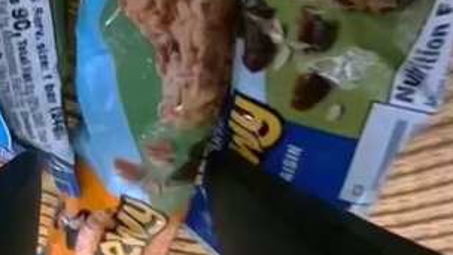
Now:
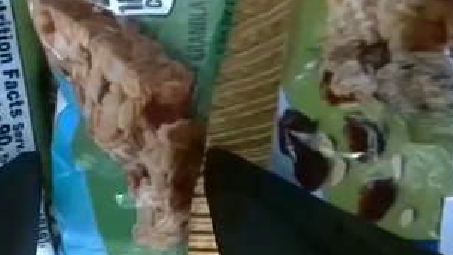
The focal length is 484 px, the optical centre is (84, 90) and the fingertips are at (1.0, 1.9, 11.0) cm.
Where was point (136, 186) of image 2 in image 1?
[165, 62]
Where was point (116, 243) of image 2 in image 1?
[141, 123]
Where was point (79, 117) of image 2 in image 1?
out of view
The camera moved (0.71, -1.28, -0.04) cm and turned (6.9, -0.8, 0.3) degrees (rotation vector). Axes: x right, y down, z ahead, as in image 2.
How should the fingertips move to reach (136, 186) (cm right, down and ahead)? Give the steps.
Match in image 1: (165, 62)
Lens distortion: small
Without the rotation = (165, 62) rotated by (-6.9, 0.8, -0.3) degrees = (172, 120)
Parallax in y = 120 - 186 = -66 px
Pixels from centre = 120 - 90 = 30 px
Depth = (focal length * move down - pixels from centre * move ahead) / parallax = (484 * (-1.28) - 30 * (-0.04)) / (-66) = (-619.52 - (-1.2)) / (-66) = -618.32 / (-66) = 9.4 cm
Right of the camera = (x - centre x) * depth / focal length = (136 - 84) * 9.4 / 484 = 1.0 cm
Down from the camera = (y - centre y) * depth / focal length = (186 - 90) * 9.4 / 484 = 1.9 cm
Offset = (right, down, depth) - fingertips = (1.0, 1.9, 9.4) - (1.0, 1.9, 11.0) = (0.0, 0.0, -1.6) cm
Between the fingers? yes
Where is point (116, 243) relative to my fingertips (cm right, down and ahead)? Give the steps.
Match in image 1: (141, 123)
Lens distortion: small
Without the rotation = (141, 123) rotated by (-6.9, 0.8, -0.3) degrees = (149, 182)
Parallax in y = 182 - 243 = -61 px
Pixels from centre = 182 - 90 = 92 px
Depth = (focal length * move down - pixels from centre * move ahead) / parallax = (484 * (-1.28) - 92 * (-0.04)) / (-61) = (-619.52 - (-3.68)) / (-61) = -615.84 / (-61) = 10.1 cm
Right of the camera = (x - centre x) * depth / focal length = (116 - 84) * 10.1 / 484 = 0.7 cm
Down from the camera = (y - centre y) * depth / focal length = (243 - 90) * 10.1 / 484 = 3.2 cm
Offset = (right, down, depth) - fingertips = (0.7, 3.2, 10.1) - (1.0, 1.9, 11.0) = (-0.3, 1.3, -0.9) cm
Between the fingers? yes
